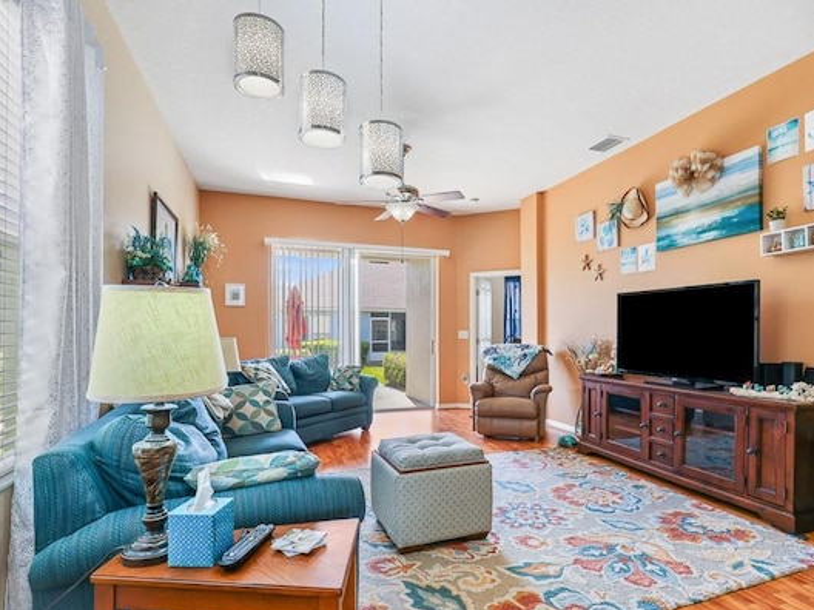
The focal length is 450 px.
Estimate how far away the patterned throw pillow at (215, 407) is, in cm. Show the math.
Opposite edges: (208, 395), (224, 425)
Actual size parallel to the image plane ≈ 22.9 cm
Apparent size = √((224 - 208)² + (425 - 395)²) = 34 px
Distance = focal length · actual size / apparent size = 450 · 22.9 / 34 = 303.1 cm
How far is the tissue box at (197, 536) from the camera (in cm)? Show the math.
Opposite edges: (193, 498), (193, 568)
Actual size parallel to the image plane ≈ 18.6 cm
Apparent size = 568 - 498 = 70 px
Distance = focal length · actual size / apparent size = 450 · 18.6 / 70 = 119.6 cm
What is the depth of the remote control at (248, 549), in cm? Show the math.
Opposite edges: (221, 568), (270, 523)
Actual size parallel to the image plane ≈ 18.6 cm
Apparent size = √((270 - 221)² + (568 - 523)²) = 67 px
Distance = focal length · actual size / apparent size = 450 · 18.6 / 67 = 124.9 cm
